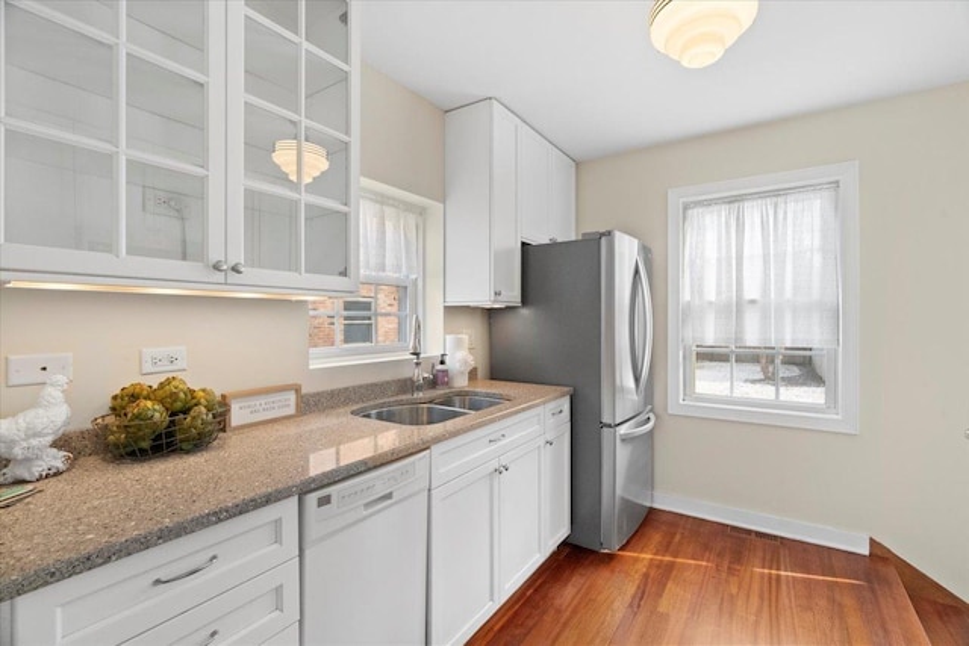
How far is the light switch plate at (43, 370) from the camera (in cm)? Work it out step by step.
Edge pixels: (6, 371), (72, 367)
Real size: about 17.9 cm
Apparent size = sqrt((72 - 6)^2 + (371 - 367)^2) = 66 px
Focal length: about 440 px
Distance = focal length * real size / apparent size = 440 * 17.9 / 66 = 119.3 cm
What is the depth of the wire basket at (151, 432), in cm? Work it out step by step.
Edge pixels: (96, 439), (225, 423)
Real size: about 36.9 cm
Apparent size = sqrt((225 - 96)^2 + (439 - 423)^2) = 130 px
Distance = focal length * real size / apparent size = 440 * 36.9 / 130 = 124.9 cm
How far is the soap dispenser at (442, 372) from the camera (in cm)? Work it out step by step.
Edge pixels: (441, 354), (441, 387)
Real size: about 19.5 cm
Apparent size = 387 - 354 = 33 px
Distance = focal length * real size / apparent size = 440 * 19.5 / 33 = 260.0 cm
